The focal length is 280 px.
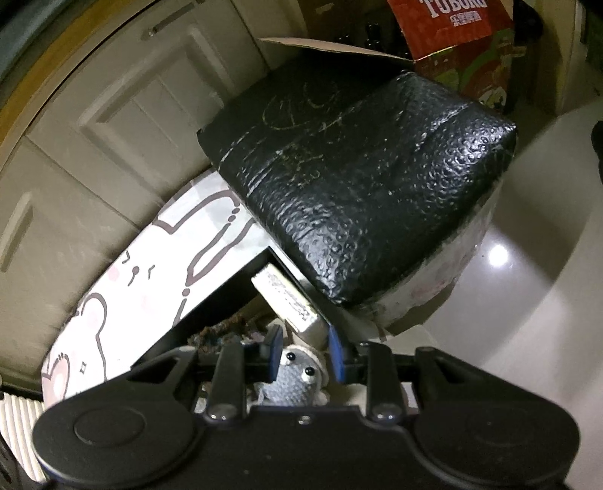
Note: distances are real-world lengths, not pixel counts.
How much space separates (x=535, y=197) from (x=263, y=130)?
49.8 centimetres

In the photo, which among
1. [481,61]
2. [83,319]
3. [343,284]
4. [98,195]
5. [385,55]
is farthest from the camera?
[83,319]

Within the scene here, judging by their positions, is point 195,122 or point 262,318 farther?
point 195,122

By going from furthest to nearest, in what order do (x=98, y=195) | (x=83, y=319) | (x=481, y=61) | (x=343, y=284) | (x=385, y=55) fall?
1. (x=83, y=319)
2. (x=98, y=195)
3. (x=481, y=61)
4. (x=385, y=55)
5. (x=343, y=284)

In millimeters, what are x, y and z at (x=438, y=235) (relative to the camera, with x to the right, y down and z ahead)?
(99, -21, 197)

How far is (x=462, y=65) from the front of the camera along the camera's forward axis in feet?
0.922

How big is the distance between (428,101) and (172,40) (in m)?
0.344

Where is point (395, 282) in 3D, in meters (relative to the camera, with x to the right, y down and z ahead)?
(0.065, 0.015, 0.201)

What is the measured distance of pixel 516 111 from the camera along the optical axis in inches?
18.87

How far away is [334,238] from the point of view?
217 millimetres

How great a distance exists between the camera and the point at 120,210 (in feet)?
1.326

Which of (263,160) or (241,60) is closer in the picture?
(263,160)

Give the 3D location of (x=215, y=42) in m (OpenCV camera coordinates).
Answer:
(-0.135, -0.322, 0.302)

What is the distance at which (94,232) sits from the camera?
393 millimetres

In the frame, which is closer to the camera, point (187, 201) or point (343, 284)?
point (343, 284)

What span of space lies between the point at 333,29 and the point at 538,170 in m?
0.484

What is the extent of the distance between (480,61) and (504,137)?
237 mm

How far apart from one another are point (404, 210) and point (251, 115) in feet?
0.793

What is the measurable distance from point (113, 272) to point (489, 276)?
2.125 feet

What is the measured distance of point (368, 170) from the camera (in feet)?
0.743

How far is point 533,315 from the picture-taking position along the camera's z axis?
1.097 ft

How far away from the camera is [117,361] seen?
13.33 inches

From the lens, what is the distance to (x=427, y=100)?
0.232 meters
